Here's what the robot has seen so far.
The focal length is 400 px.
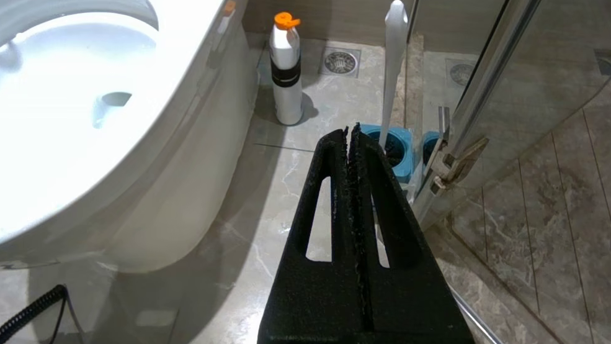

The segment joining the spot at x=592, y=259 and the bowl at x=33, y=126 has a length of 37.7 inches.
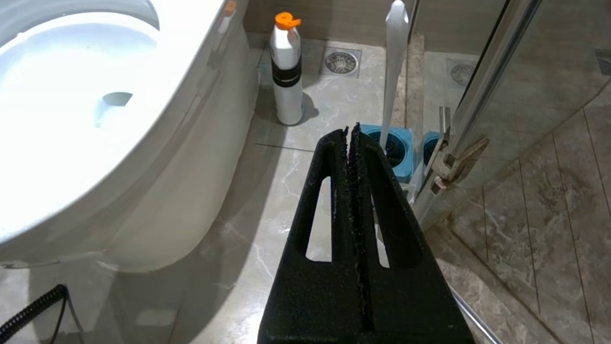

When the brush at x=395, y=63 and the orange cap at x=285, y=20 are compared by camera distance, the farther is the orange cap.
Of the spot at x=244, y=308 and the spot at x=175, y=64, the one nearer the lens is the spot at x=175, y=64.
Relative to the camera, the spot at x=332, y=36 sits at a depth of 40.6 inches.
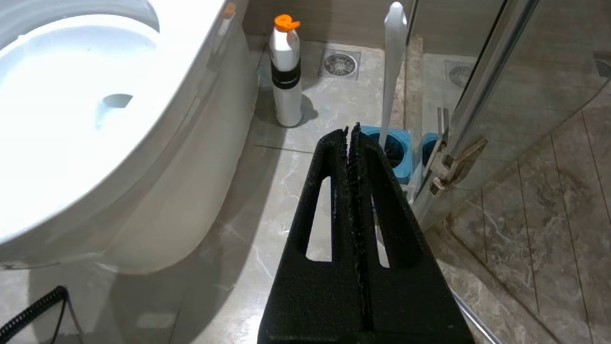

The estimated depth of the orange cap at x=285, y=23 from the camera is 27.5 inches.
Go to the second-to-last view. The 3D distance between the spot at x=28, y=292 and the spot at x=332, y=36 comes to 34.4 inches.
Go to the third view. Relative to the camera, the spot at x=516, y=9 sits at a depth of 12.1 inches.
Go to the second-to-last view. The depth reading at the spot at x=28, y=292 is 29.2 inches.
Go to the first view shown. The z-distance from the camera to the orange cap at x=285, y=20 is 27.3 inches.
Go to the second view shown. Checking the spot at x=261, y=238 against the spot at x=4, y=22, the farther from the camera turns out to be the spot at x=261, y=238.
